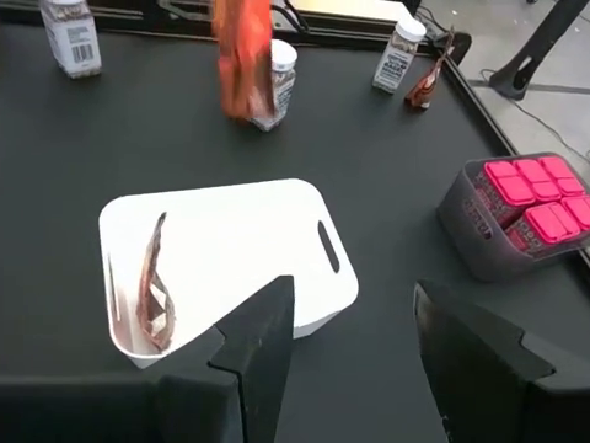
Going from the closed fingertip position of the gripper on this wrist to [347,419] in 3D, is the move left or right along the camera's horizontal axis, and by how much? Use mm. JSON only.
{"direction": "right", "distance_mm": 30}

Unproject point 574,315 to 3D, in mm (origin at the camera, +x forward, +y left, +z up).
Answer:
(486, -361, -121)

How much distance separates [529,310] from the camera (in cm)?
47.4

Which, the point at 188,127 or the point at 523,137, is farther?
the point at 523,137

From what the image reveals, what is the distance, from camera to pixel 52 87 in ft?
1.639

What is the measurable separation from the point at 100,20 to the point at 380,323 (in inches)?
21.92

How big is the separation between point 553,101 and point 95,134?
9.767ft

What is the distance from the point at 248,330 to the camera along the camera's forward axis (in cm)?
7.2

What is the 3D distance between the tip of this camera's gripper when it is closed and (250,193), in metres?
0.287

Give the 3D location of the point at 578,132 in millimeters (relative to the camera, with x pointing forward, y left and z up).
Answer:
(2421, -1819, 572)

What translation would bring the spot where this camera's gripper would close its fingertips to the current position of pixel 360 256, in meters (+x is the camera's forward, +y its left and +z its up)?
(0.355, -0.060, -0.022)

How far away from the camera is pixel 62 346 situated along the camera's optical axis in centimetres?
34.3

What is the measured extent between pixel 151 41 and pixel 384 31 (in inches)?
16.86

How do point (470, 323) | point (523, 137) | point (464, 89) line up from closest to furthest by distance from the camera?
point (470, 323), point (464, 89), point (523, 137)

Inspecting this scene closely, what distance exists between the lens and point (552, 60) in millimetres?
2906

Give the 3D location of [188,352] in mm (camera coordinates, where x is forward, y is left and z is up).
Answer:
(65, 17, -21)

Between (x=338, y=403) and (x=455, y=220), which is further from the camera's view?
(x=455, y=220)

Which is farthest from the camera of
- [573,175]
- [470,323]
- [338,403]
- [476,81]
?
[476,81]

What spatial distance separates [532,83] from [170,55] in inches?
112.33

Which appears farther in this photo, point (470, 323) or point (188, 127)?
point (188, 127)

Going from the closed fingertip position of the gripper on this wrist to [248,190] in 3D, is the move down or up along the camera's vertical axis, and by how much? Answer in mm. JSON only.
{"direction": "up", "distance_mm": 49}

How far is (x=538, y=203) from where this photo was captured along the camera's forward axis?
472 millimetres

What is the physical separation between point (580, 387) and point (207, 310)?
1.124 feet

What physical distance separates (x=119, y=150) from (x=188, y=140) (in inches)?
3.11

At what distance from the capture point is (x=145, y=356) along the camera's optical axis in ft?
0.925

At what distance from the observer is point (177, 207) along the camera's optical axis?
0.363 m

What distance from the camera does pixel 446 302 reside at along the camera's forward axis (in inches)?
3.41
